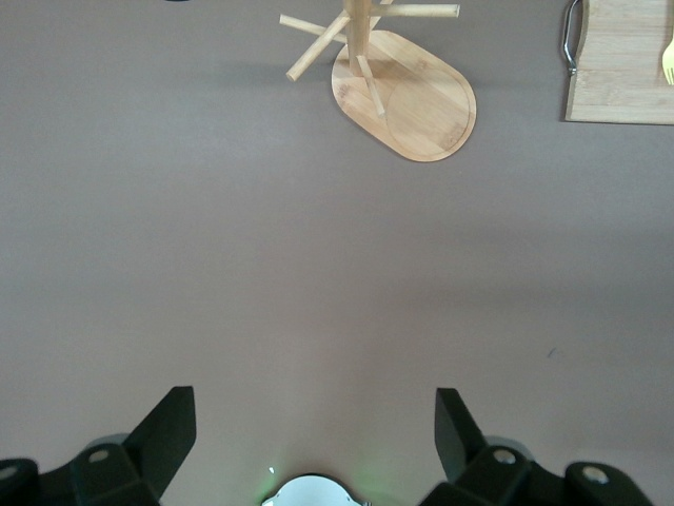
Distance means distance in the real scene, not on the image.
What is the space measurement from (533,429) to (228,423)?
524mm

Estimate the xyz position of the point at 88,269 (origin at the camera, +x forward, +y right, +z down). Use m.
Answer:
(0.662, -0.411, 0.019)

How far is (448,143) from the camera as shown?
1.936 feet

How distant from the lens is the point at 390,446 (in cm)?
70.5

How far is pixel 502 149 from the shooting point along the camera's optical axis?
59.8 cm

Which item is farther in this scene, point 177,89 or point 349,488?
point 349,488

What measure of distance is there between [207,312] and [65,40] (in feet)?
1.49

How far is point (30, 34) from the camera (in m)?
0.59

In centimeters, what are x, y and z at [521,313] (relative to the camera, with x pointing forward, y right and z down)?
(64.7, 28.9, 8.9)

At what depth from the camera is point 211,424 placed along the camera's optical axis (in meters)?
0.71

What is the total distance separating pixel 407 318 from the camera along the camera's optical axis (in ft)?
2.15

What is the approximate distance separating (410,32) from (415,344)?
1.537 feet

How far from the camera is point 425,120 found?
1.918 ft

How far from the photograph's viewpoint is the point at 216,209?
0.63 m

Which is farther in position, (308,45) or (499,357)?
(499,357)

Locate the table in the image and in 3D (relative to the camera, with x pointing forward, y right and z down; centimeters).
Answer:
[316,439], at (70.8, -4.2, 31.6)

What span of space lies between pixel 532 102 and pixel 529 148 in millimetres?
63

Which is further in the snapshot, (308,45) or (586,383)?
(586,383)
